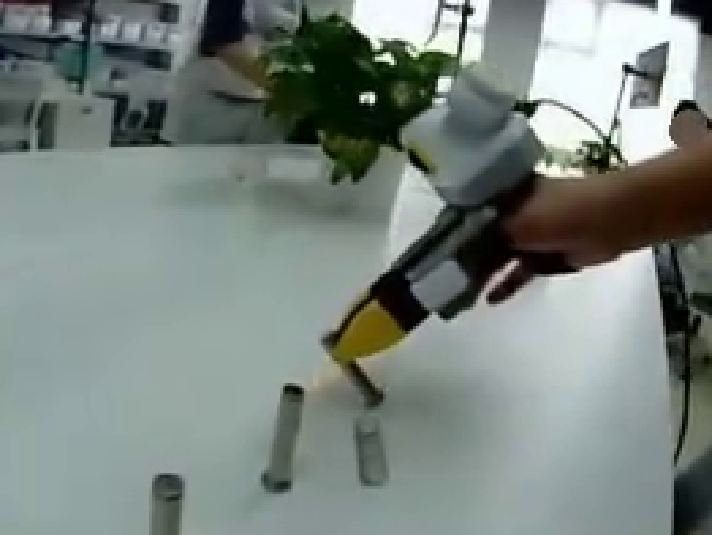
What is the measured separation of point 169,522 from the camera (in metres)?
0.186

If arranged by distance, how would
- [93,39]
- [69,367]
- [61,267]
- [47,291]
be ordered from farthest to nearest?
[93,39]
[61,267]
[47,291]
[69,367]

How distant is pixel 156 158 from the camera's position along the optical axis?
120.0 centimetres

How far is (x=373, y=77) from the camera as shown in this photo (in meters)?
0.888

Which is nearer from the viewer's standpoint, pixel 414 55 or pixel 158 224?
pixel 158 224

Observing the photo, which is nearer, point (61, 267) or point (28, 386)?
point (28, 386)

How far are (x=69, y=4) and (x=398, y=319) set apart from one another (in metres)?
4.249

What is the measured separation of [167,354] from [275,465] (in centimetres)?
15.1

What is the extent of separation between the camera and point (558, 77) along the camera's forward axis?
490.1 centimetres

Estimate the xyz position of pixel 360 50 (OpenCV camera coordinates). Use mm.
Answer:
(10, -358, 903)

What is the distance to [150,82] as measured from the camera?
4240mm

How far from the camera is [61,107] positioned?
8.990 feet

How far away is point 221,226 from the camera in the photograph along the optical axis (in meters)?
0.738

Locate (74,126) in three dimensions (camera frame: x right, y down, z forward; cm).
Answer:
(-155.4, -80.1, 286.8)

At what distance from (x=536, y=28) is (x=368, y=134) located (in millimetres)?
4867

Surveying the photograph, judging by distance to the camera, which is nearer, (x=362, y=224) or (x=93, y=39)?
(x=362, y=224)

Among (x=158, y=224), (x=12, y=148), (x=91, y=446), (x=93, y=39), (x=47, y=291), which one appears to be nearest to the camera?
(x=91, y=446)

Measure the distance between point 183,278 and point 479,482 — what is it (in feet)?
1.134

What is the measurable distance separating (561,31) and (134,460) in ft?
18.080

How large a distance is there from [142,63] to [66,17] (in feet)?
3.281

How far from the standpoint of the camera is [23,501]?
21.9 cm

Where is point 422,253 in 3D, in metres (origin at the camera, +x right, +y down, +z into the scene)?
(0.044, -0.009, 0.376)

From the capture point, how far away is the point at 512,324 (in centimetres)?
59.1
